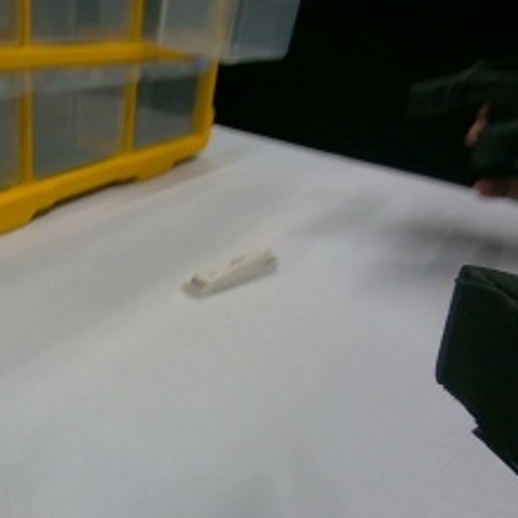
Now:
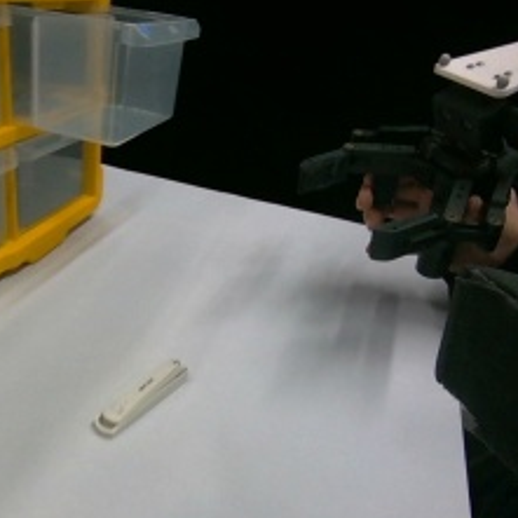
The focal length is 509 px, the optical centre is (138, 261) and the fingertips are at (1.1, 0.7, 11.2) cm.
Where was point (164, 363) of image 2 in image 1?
[257, 250]
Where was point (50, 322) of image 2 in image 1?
[152, 219]
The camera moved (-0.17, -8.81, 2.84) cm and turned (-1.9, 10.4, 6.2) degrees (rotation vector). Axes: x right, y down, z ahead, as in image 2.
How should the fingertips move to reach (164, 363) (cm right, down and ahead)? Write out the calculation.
Same point in image 1: (257, 250)
Lens distortion: small
Without the rotation = (257, 250) rotated by (1.9, -10.4, -6.2) degrees = (160, 226)
Disparity in y = 226 - 363 = -137 px
Pixels from centre = 226 - 261 = -35 px
Depth = (focal length * move down - pixels from centre * move ahead) / disparity = (509 * (-8.81) - (-35) * 2.84) / (-137) = (-4484.29 - (-99.4)) / (-137) = -4384.89 / (-137) = 32.0 cm
Right of the camera = (x - centre x) * depth / focal length = (164 - 138) * 32.0 / 509 = 1.6 cm
Down from the camera = (y - centre y) * depth / focal length = (363 - 261) * 32.0 / 509 = 6.4 cm
From the fingertips = (right, down, depth) - fingertips = (1.6, 6.4, 32.0) - (1.1, 0.7, 11.2) = (0.5, 5.7, 20.8) cm
Between the fingers? no
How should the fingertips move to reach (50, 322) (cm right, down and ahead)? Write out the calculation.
Same point in image 1: (152, 219)
Lens distortion: small
Without the rotation = (152, 219) rotated by (1.9, -10.4, -6.2) degrees = (53, 205)
Disparity in y = 205 - 322 = -117 px
Pixels from centre = 205 - 261 = -56 px
Depth = (focal length * move down - pixels from centre * move ahead) / disparity = (509 * (-8.81) - (-56) * 2.84) / (-117) = (-4484.29 - (-159.04)) / (-117) = -4325.25 / (-117) = 37.0 cm
Right of the camera = (x - centre x) * depth / focal length = (50 - 138) * 37.0 / 509 = -6.4 cm
Down from the camera = (y - centre y) * depth / focal length = (322 - 261) * 37.0 / 509 = 4.4 cm
From the fingertips = (right, down, depth) - fingertips = (-6.4, 4.4, 37.0) - (1.1, 0.7, 11.2) = (-7.5, 3.7, 25.8) cm
Between the fingers? no
